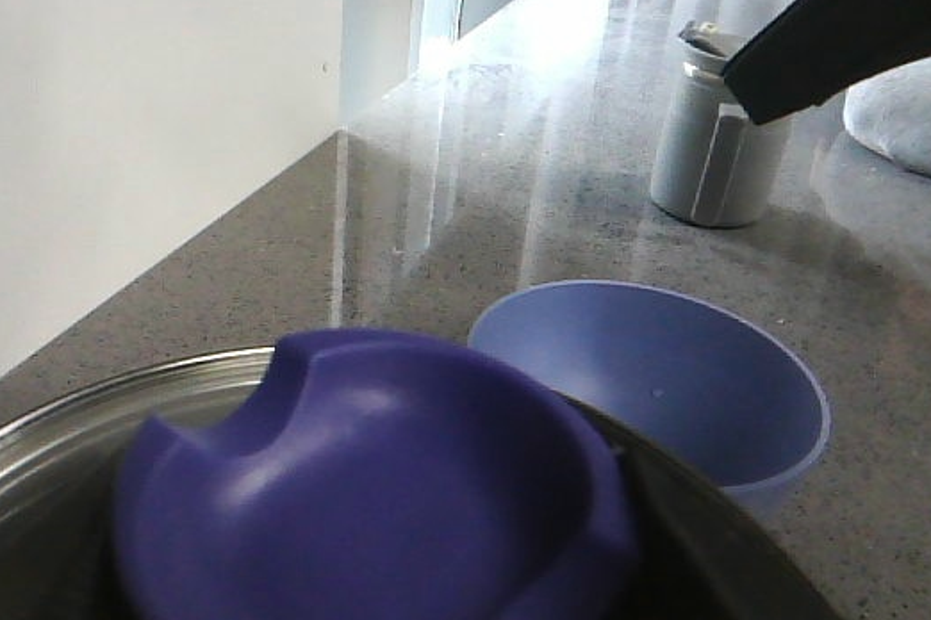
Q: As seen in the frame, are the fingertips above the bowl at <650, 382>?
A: no
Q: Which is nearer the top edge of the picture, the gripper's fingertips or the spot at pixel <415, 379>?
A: the spot at pixel <415, 379>
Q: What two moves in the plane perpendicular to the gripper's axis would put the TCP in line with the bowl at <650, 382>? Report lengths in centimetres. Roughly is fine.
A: right by 14 cm; down by 14 cm
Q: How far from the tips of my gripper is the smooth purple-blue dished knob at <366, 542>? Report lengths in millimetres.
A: 14 mm
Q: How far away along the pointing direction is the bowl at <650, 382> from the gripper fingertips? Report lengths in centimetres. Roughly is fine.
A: 30 cm
